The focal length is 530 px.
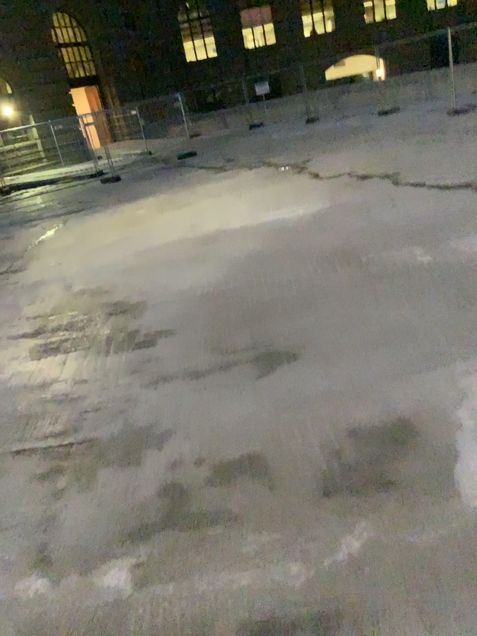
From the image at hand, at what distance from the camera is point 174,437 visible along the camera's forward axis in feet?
9.16

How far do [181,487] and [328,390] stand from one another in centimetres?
98

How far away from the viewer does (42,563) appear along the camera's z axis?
7.04 feet

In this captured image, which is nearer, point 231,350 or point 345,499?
point 345,499

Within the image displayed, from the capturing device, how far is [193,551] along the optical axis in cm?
205

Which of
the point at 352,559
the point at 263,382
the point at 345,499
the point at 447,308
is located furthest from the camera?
the point at 447,308

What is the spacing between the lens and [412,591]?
67.4 inches

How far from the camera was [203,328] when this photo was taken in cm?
411

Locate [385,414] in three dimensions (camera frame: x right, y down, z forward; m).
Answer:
(0.73, 0.51, 2.61)

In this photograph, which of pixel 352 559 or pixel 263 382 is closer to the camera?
pixel 352 559

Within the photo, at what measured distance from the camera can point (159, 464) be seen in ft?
8.53

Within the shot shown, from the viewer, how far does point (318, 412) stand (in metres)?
2.74

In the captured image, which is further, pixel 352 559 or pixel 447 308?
pixel 447 308

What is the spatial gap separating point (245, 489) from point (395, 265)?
2.81 metres

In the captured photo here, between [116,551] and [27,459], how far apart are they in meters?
1.03

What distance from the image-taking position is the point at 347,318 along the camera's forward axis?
373 centimetres

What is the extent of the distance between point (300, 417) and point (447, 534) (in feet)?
3.19

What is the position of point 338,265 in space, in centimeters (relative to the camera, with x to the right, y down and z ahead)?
(91, -41, 481)

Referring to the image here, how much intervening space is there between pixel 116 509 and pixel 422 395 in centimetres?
159

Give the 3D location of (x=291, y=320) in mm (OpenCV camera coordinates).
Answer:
(393, 69, 3900)

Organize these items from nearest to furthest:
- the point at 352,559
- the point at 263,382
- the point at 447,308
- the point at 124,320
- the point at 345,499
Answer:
1. the point at 352,559
2. the point at 345,499
3. the point at 263,382
4. the point at 447,308
5. the point at 124,320

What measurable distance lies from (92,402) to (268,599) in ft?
6.27

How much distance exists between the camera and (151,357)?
12.5 ft
